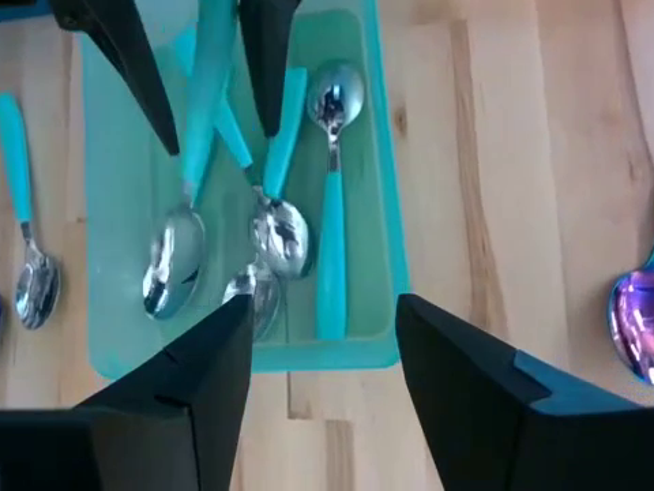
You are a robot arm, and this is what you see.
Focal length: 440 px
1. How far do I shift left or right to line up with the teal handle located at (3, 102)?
Left 251 millimetres
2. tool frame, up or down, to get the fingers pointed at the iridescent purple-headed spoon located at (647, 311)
Down
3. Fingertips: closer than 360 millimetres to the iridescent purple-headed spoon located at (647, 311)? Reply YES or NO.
YES
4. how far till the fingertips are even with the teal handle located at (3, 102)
Approx. 284 millimetres
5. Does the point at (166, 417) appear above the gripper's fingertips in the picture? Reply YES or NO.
NO
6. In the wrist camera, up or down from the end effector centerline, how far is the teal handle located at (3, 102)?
Up 39 millimetres
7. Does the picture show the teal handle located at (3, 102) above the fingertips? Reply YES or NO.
YES
